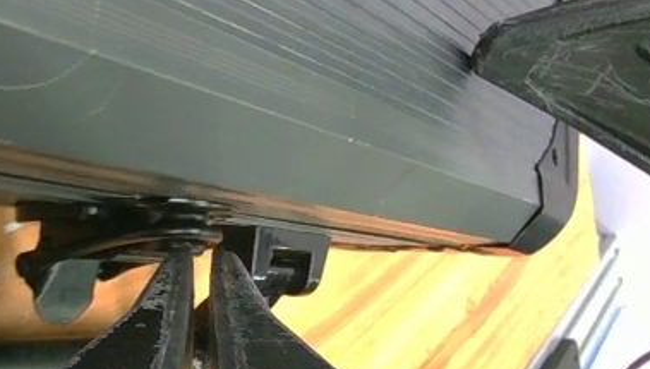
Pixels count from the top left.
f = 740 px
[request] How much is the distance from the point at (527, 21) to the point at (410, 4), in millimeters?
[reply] It's about 33 mm.
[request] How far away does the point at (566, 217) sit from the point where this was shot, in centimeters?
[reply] Depth: 25.8 cm.
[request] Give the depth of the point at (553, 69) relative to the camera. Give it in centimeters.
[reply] Estimated at 18.9 cm.
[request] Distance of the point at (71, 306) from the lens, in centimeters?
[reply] The depth is 17.1 cm.
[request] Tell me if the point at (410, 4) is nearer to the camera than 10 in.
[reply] Yes
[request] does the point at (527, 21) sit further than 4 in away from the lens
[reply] Yes
